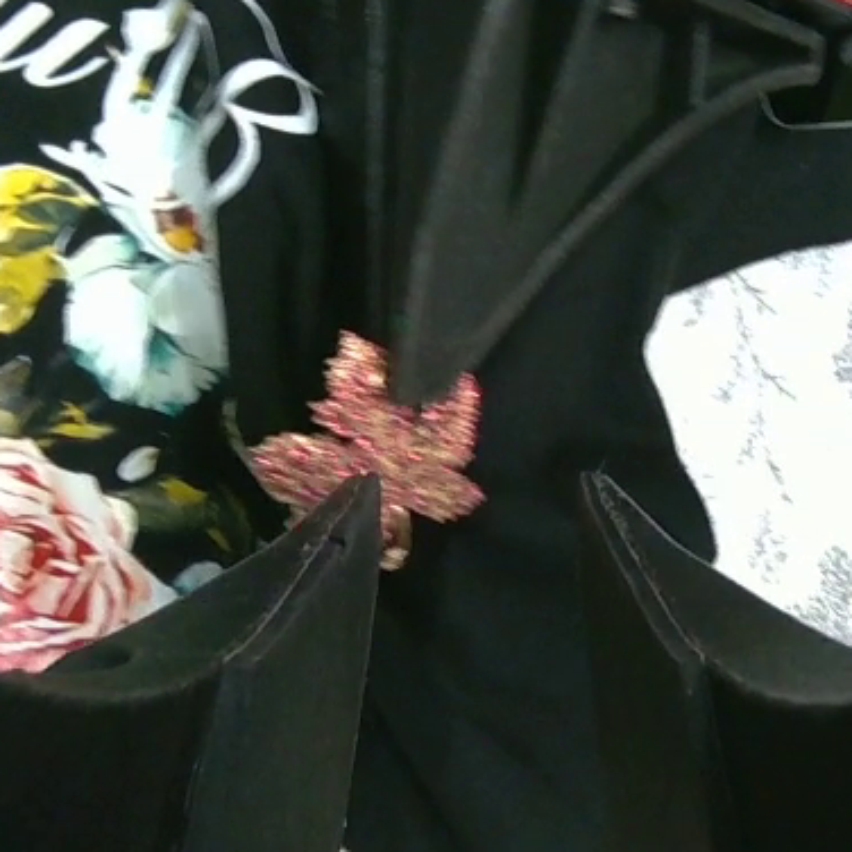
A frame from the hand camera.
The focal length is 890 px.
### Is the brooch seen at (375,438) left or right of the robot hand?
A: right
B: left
B

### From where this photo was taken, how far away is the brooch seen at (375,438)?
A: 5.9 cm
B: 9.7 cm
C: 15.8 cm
C

